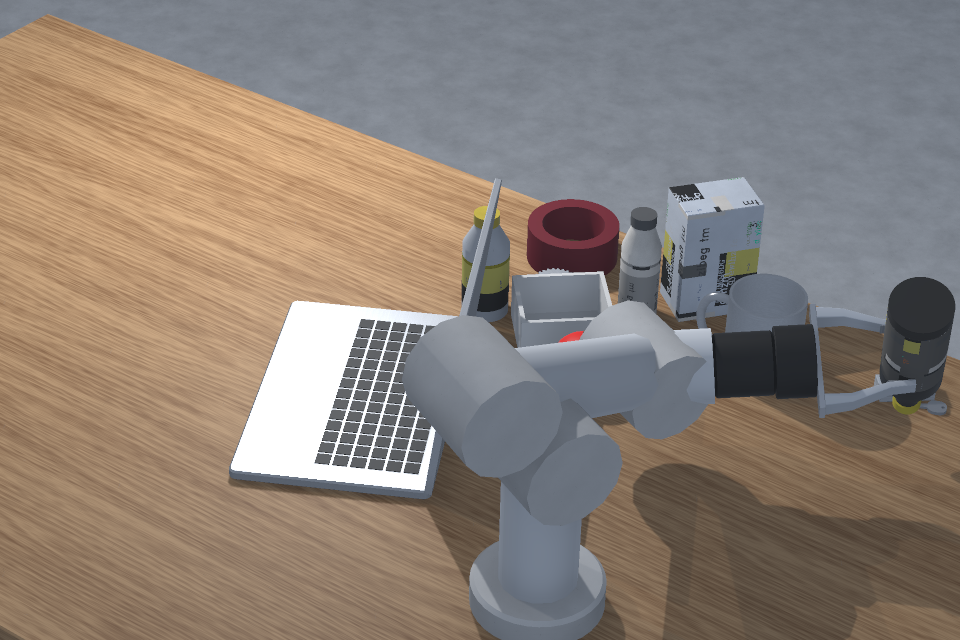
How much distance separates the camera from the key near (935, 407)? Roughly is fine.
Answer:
approx. 2.3 m
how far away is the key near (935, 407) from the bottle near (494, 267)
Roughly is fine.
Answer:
approx. 0.5 m
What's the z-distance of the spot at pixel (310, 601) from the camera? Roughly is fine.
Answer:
approx. 2.0 m
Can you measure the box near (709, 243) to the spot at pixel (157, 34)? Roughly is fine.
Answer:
approx. 2.4 m
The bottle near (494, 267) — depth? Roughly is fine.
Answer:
approx. 2.4 m
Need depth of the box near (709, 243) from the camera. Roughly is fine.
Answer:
approx. 2.4 m
